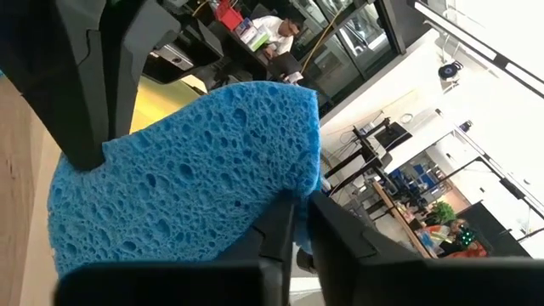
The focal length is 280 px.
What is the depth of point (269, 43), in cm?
267.2
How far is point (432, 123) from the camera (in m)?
4.127
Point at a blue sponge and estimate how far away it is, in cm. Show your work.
Position in the image: (191, 175)
Endpoints: (52, 245), (318, 129)
Span in pixels = √((318 − 52)² + (245 − 129)²) = 290 px
Physical span ≈ 11.0 cm
Distance = focal length × physical span ÷ span in pixels = 280 × 11.0 ÷ 290 = 10.6 cm
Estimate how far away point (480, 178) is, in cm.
344.5
